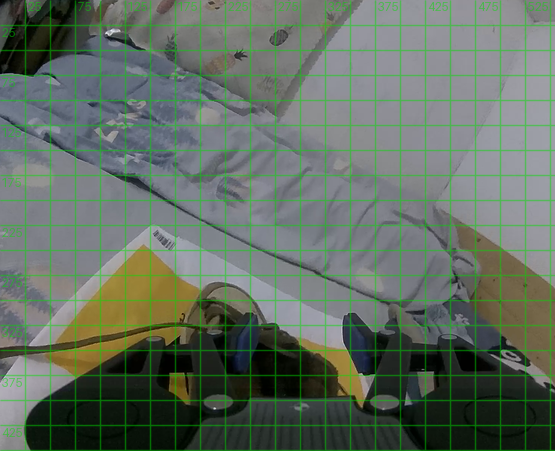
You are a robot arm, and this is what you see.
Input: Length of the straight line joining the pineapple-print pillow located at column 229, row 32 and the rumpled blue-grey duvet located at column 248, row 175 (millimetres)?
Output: 787
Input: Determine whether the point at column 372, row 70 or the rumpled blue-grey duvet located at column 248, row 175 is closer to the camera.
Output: rumpled blue-grey duvet located at column 248, row 175
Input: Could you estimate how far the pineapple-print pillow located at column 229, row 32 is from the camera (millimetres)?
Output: 1030
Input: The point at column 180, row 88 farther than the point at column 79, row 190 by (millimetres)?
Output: 454
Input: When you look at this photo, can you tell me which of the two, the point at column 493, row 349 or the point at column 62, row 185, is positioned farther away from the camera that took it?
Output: point at column 493, row 349
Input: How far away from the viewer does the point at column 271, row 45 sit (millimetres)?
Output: 1077
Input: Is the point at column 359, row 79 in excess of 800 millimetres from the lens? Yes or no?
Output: Yes
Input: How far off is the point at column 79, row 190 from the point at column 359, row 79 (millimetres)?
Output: 1264
